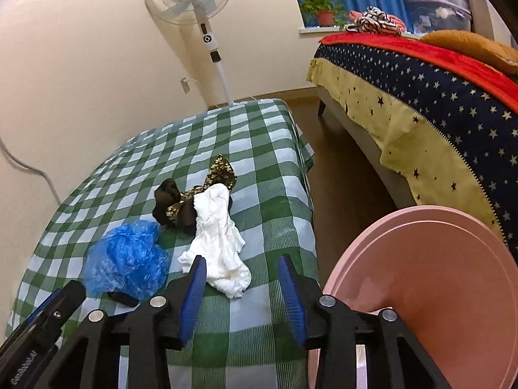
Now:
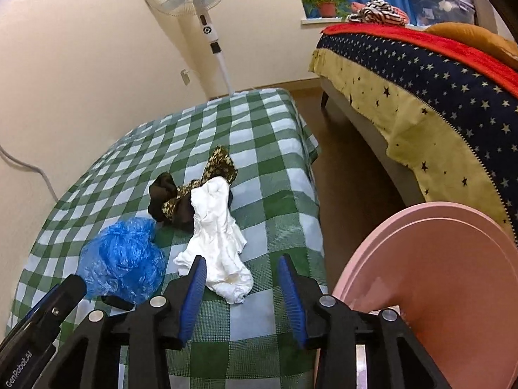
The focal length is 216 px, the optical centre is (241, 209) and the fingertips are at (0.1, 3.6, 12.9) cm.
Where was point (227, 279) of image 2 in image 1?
[227, 275]
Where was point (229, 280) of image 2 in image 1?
[229, 277]
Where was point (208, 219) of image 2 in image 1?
[210, 222]
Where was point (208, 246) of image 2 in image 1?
[210, 246]
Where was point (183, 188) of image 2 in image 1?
[186, 193]
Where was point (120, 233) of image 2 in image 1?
[126, 234]
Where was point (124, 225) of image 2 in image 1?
[130, 227]
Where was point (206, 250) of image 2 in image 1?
[207, 250]
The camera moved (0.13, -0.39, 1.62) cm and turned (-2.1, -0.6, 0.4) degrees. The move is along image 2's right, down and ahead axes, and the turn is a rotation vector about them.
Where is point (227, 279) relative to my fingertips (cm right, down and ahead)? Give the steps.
Match in image 1: (227, 275)
Lens distortion: small
Corrected for the turn = (227, 275) rotated by (2.1, 0.6, -0.4) degrees = (230, 266)
Shift in y = 266 - 279 = -13 px
Pixels from centre = 266 - 209 = 57 px
Depth = (focal length · move down - pixels from centre · move ahead) / shift = (216 · (-0.39) - 57 · 1.62) / (-13) = (-84.24 - 92.34) / (-13) = -176.58 / (-13) = 13.6 cm
Right of the camera ≈ -0.9 cm
Down from the camera ≈ 4.6 cm
From the fingertips = (right, down, depth) - fingertips = (-0.9, 4.6, 13.6) - (0.1, 3.6, 12.9) = (-1.0, 1.0, 0.7) cm
Between the fingers? maybe
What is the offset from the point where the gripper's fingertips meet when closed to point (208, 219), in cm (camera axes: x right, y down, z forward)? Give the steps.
Match in image 1: (210, 222)
Lens distortion: small
Corrected for the turn = (210, 222) rotated by (2.1, 0.6, -0.4) degrees = (212, 214)
Shift in y = 214 - 219 = -5 px, too small to triangulate
Depth by eye ≈ 16.5 cm
Right of the camera = (x - centre x) · depth / focal length = (208 - 241) · 16.5 / 216 = -2.5 cm
Down from the camera = (y - centre y) · depth / focal length = (219 - 209) · 16.5 / 216 = 0.8 cm
From the fingertips = (right, down, depth) - fingertips = (-2.5, 0.8, 16.5) - (0.1, 3.6, 12.9) = (-2.6, -2.8, 3.6) cm
Between the fingers? no
